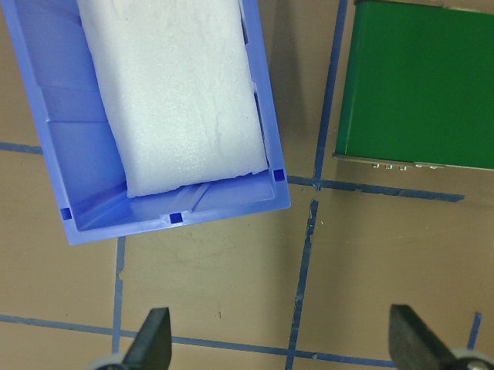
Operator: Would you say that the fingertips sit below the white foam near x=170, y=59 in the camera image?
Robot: yes
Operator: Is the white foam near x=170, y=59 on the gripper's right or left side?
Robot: left
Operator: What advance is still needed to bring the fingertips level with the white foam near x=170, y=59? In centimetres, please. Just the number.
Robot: 25.4
